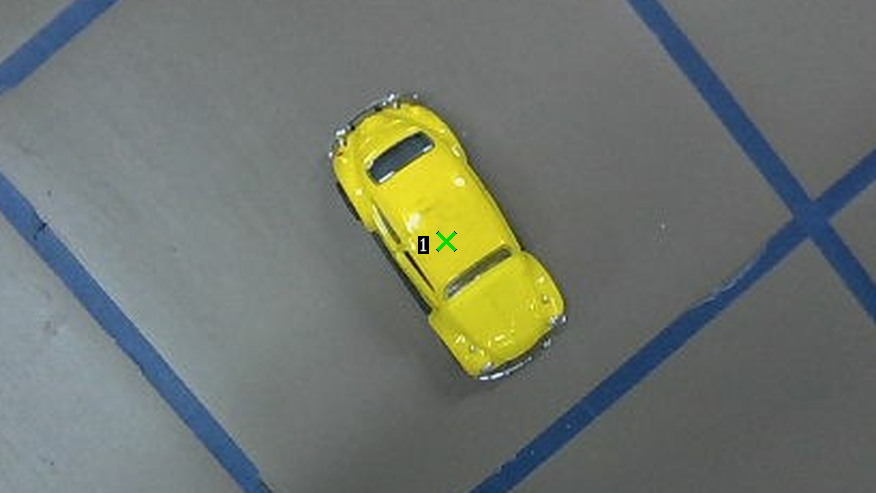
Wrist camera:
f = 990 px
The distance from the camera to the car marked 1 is 13.9 inches.
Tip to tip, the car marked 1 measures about 4.3 inches.
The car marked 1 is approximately 1.7 inches in width.
